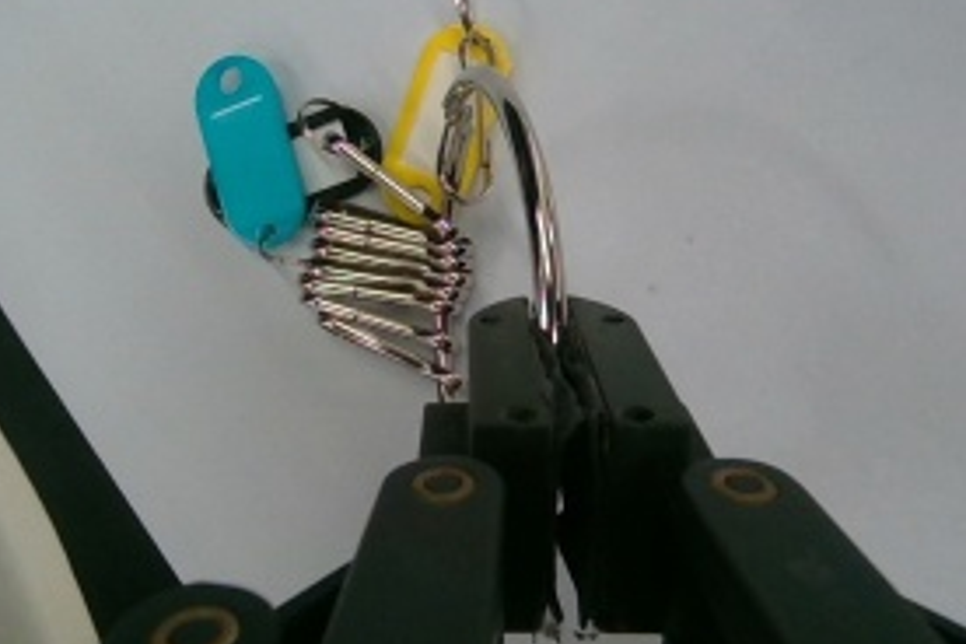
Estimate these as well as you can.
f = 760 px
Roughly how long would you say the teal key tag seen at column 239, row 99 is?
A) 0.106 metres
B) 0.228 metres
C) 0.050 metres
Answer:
C) 0.050 metres
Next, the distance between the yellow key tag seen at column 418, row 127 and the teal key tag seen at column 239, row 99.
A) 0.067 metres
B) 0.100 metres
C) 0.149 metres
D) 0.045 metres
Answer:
D) 0.045 metres
